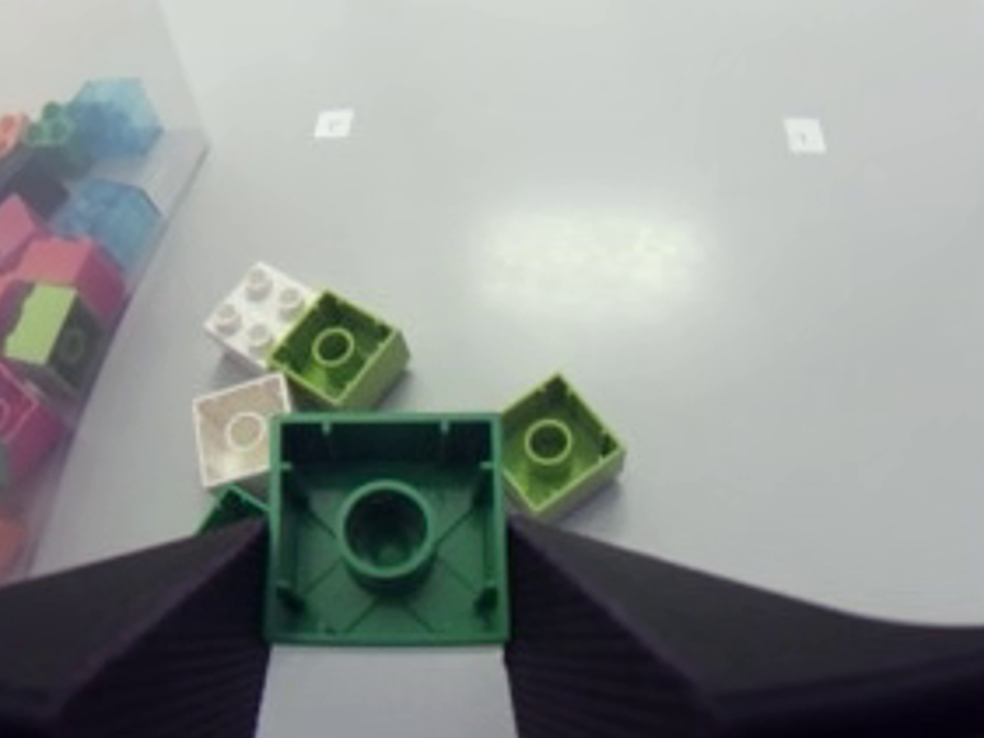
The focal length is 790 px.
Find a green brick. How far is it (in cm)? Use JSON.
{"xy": [390, 571], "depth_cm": 10.0}
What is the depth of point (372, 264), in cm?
28.9
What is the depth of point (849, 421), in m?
0.22
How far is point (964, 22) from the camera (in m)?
0.29
